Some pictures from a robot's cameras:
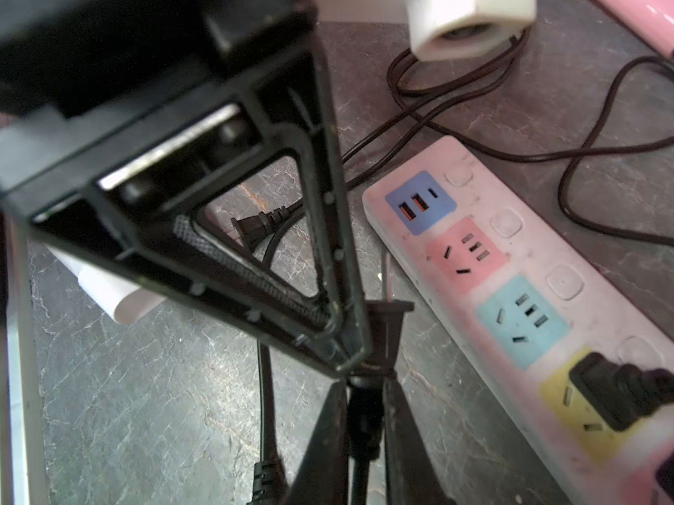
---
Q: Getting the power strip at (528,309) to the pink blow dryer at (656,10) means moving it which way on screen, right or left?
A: right
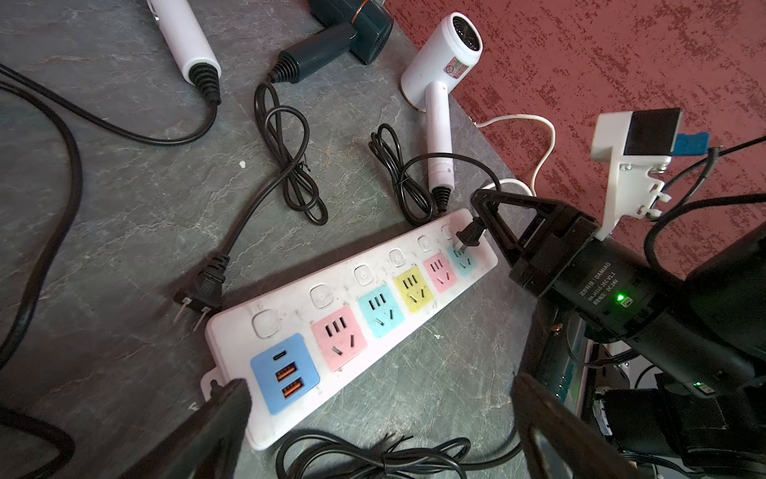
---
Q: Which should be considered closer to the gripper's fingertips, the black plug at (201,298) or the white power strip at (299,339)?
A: the white power strip
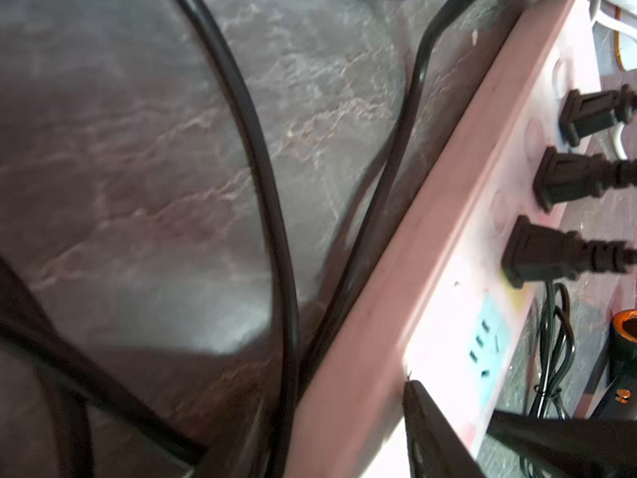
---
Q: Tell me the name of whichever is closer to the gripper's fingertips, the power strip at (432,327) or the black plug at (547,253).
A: the power strip
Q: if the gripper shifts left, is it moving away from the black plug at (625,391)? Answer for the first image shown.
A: yes
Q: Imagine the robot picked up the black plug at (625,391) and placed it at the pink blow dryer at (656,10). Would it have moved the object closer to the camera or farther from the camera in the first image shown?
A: farther
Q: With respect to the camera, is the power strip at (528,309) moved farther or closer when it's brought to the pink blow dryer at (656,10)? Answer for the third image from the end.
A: farther
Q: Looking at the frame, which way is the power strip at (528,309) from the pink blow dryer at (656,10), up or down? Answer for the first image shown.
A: down
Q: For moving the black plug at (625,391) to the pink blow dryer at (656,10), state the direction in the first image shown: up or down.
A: up
